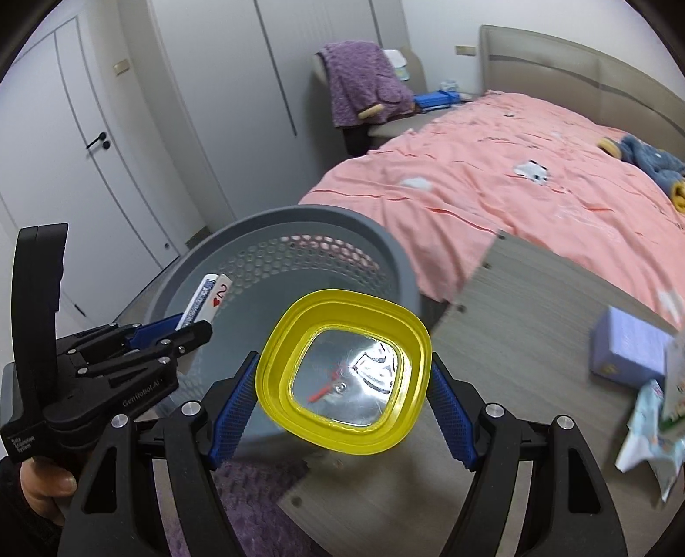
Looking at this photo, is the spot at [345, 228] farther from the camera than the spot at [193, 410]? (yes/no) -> yes
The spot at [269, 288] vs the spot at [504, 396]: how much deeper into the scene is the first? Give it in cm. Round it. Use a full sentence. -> Measured from the camera, the spot at [269, 288] sits behind the spot at [504, 396] by 22 cm.
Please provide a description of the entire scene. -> The photograph shows a bedroom containing a bed with pink bedding, pale cabinets, a white door and a chair with a purple cloth draped over it. In the foreground, a black and blue gripper holds a yellow-rimmed object with a clear centre. A grey perforated basket and a grey wood-grain surface with several small items are located behind it.
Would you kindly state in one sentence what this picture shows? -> The picture shows a gripper holding a yellow-rimmed object with a clear centre in a bedroom, with a grey basket and a pink-covered bed behind it.
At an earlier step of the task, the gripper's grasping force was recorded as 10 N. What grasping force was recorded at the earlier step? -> 10 N
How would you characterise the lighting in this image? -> The room is evenly and adequately lit.
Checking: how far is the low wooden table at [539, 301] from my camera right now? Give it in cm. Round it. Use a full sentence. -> Measured from the camera, the low wooden table at [539, 301] is 18 cm away.
